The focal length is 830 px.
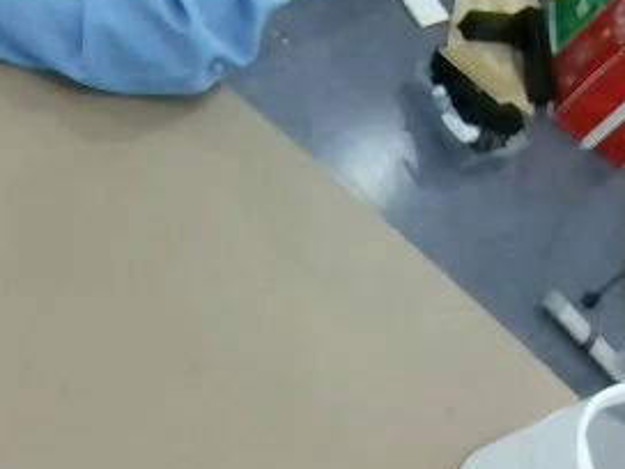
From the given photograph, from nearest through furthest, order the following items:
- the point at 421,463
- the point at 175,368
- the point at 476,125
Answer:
the point at 175,368, the point at 421,463, the point at 476,125

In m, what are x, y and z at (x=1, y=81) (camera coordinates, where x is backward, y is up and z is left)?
(-0.570, 0.114, 0.222)

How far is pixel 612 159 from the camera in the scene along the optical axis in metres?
2.367

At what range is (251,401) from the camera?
0.540 metres

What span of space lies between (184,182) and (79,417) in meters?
0.193

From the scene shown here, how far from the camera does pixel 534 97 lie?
90.39 inches

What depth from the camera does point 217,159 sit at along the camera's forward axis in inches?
24.41

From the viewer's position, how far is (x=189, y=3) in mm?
561

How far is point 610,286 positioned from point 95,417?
6.174 feet

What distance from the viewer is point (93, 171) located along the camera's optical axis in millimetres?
568

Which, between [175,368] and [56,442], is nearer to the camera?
[56,442]

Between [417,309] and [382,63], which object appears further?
[382,63]

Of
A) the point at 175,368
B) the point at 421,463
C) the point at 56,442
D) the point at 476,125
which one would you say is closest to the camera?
the point at 56,442

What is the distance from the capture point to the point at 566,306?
1963mm

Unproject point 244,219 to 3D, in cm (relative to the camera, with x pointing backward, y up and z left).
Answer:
(-60.5, 1.1, 4.9)

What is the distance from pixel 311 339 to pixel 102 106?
0.227m

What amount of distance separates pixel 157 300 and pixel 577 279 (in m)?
1.755

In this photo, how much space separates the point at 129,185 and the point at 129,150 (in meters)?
0.029

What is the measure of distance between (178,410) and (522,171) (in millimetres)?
1819

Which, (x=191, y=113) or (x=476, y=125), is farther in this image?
(x=476, y=125)

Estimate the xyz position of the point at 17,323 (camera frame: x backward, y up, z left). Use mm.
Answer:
(-494, -55, 182)

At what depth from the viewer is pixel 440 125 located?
212.4 centimetres

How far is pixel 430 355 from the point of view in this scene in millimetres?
622
